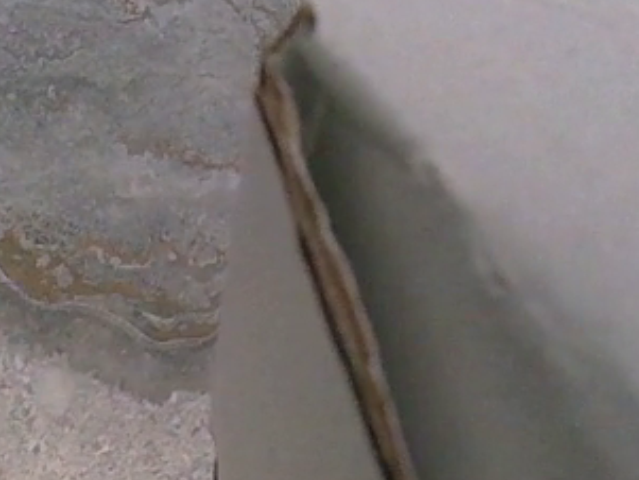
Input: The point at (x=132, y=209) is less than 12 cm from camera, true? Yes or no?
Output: No
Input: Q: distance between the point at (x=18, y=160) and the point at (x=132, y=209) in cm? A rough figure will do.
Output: 4 cm
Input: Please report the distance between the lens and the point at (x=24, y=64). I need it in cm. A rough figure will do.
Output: 21 cm
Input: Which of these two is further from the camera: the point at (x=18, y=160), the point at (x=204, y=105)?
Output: The point at (x=204, y=105)
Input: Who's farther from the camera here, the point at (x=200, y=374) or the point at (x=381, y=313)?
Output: The point at (x=200, y=374)
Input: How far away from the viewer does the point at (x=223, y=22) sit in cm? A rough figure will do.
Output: 26 cm
